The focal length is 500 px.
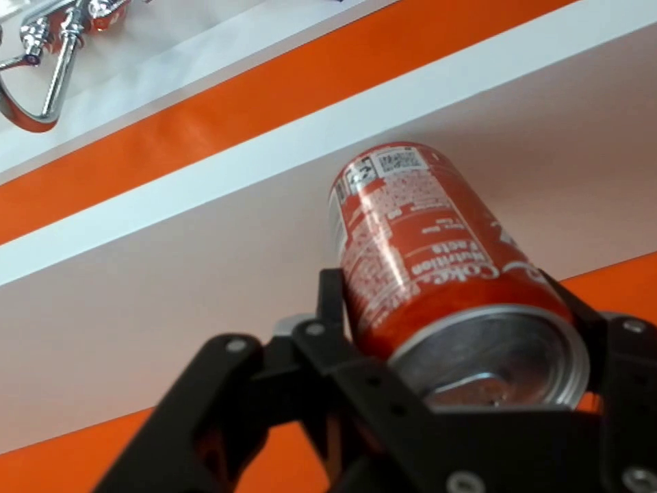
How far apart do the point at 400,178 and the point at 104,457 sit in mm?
380

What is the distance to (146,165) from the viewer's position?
61.8cm

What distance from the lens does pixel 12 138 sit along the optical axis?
745 mm

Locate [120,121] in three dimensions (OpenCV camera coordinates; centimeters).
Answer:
(-27.4, -16.4, 66.7)

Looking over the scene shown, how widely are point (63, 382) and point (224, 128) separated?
34.8cm

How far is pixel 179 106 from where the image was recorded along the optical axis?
649mm

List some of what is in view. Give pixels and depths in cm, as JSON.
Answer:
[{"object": "can", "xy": [425, 233], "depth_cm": 13.5}]

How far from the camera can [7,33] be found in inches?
25.95

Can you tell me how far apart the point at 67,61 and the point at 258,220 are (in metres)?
0.48

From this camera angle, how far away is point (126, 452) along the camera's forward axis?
3.41 inches

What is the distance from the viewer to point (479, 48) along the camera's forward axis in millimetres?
198

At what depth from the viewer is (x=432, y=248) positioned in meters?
0.13

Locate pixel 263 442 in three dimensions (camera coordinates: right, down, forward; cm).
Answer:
(-1.6, 4.7, 12.2)

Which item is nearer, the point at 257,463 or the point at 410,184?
the point at 410,184

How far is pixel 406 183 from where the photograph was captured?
15.8cm

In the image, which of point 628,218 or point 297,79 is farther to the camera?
point 297,79

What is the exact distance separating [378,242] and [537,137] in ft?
0.38

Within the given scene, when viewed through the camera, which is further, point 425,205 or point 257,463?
point 257,463
